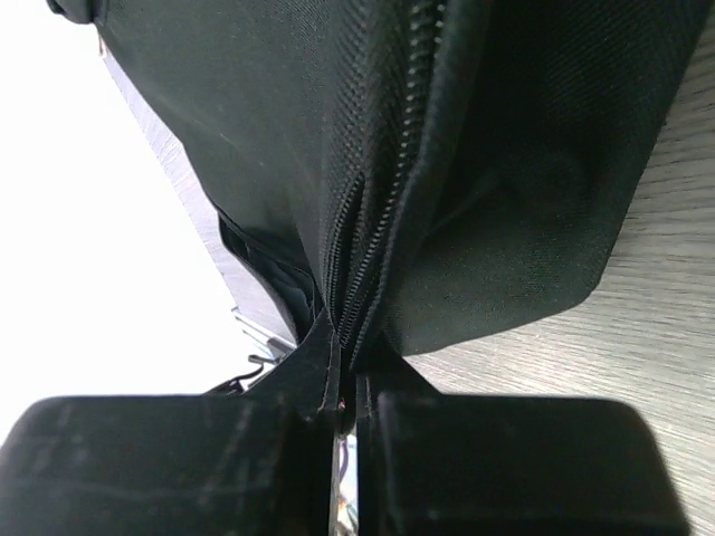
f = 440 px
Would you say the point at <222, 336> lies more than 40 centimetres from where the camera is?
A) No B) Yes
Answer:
B
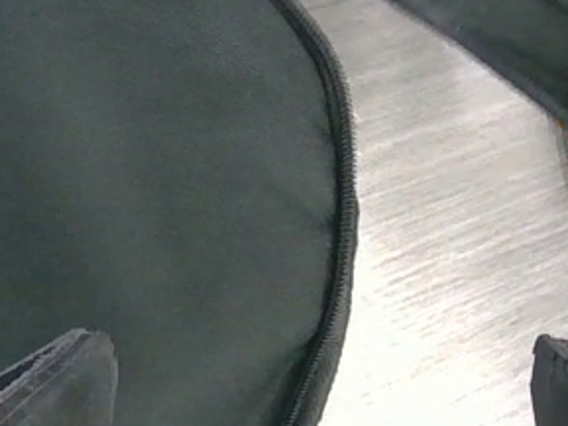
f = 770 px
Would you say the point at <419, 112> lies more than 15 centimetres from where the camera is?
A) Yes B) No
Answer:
A
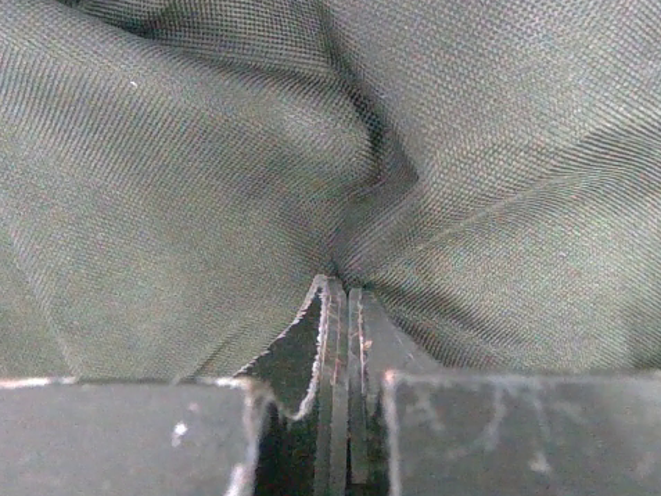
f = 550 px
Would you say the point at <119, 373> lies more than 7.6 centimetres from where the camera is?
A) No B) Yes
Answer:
B
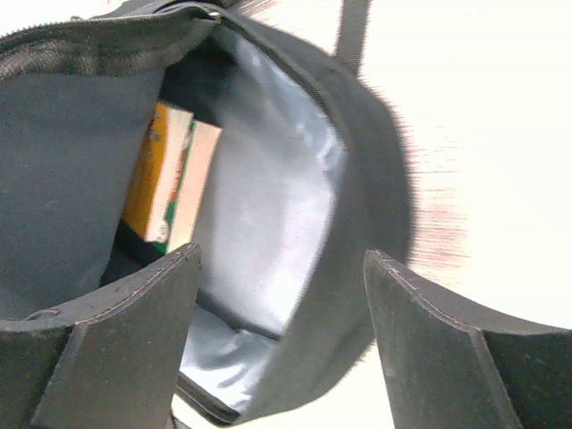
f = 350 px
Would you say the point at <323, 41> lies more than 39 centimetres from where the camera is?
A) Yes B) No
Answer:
B
